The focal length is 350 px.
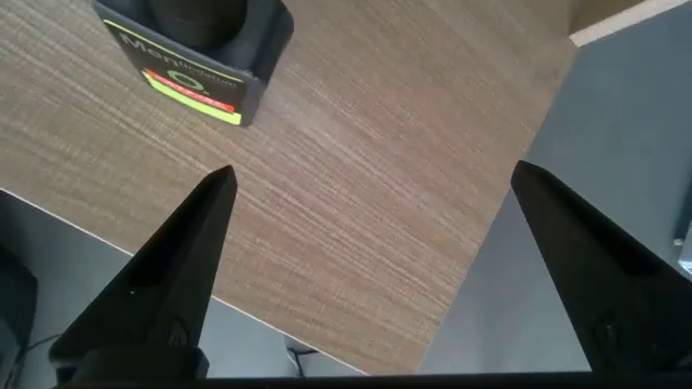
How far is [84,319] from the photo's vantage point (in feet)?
0.23

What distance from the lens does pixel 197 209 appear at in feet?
0.33

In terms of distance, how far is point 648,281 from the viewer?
0.07m

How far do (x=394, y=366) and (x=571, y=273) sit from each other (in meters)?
0.20

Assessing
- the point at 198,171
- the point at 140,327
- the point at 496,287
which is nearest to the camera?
the point at 140,327

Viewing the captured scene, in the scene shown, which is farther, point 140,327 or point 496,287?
point 496,287

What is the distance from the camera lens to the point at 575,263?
0.301 feet

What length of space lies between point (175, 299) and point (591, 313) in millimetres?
100

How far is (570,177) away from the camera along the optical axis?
1293 mm

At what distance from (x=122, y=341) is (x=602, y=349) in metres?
0.10

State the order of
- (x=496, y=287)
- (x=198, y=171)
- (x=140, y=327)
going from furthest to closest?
1. (x=496, y=287)
2. (x=198, y=171)
3. (x=140, y=327)

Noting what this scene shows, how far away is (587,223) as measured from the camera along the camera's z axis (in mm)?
90

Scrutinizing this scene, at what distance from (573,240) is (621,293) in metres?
0.02

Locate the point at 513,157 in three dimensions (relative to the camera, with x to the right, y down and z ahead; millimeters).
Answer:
(136, -30, 285)

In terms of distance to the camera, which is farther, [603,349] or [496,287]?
[496,287]

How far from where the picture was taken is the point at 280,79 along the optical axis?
0.23 metres

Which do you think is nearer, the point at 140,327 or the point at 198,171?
the point at 140,327

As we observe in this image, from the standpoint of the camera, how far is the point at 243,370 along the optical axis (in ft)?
3.49

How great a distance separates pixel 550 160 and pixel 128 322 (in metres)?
1.44

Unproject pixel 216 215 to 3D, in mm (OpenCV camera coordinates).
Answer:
(-38, 7, 105)

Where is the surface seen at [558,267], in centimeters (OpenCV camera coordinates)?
(6.0, 2.1, 9.9)

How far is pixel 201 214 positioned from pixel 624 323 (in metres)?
0.11

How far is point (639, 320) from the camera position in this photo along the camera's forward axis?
72 millimetres
